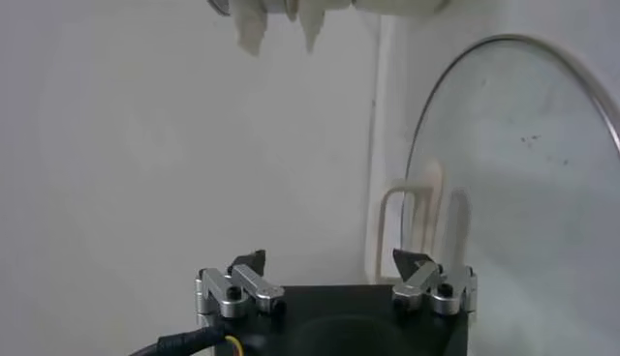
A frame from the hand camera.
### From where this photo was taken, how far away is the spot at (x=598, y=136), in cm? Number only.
13.8

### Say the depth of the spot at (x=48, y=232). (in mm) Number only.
673

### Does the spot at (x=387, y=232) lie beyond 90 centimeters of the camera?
No.

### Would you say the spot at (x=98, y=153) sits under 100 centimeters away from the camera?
Yes.

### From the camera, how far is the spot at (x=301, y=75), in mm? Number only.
624

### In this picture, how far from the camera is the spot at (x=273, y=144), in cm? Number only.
64.8

